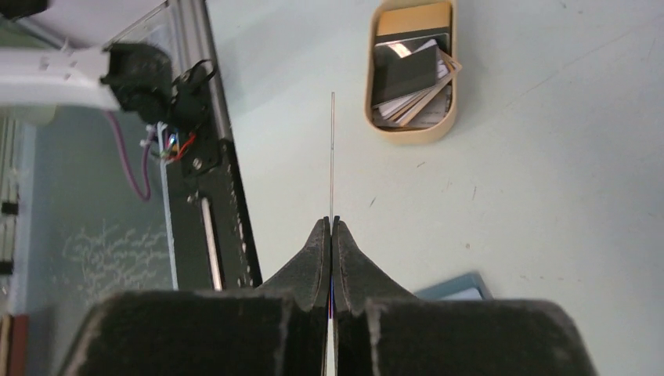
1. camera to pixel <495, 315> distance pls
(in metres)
0.032 m.
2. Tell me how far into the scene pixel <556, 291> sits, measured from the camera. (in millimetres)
311 mm.
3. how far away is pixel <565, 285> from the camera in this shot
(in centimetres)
30.9 cm.
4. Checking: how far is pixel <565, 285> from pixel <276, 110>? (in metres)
0.405 m.
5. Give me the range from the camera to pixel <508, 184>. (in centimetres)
35.0 cm.
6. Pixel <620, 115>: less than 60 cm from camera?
Yes.
